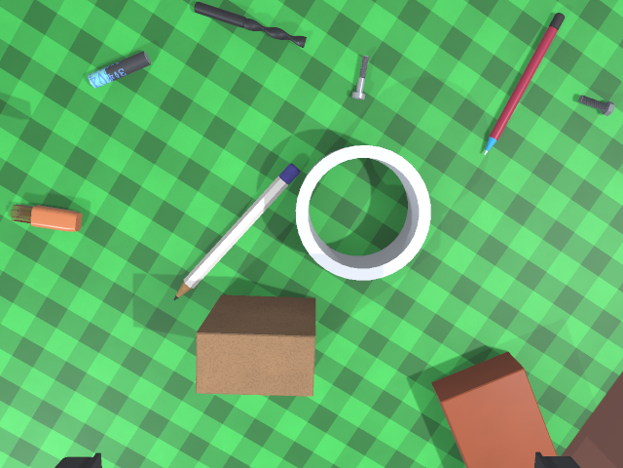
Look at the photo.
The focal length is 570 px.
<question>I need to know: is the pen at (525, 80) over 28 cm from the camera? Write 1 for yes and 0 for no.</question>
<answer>1</answer>
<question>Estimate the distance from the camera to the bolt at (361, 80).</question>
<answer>Around 41.3 cm.</answer>
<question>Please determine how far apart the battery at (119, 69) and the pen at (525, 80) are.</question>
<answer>Roughly 29.4 cm in a straight line.</answer>
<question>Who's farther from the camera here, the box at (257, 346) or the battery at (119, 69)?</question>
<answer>The battery is the more distant one.</answer>
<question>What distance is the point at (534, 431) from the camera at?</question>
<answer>Approximately 42.0 cm.</answer>
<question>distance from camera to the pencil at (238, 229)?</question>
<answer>It's roughly 42.7 cm from the lens.</answer>
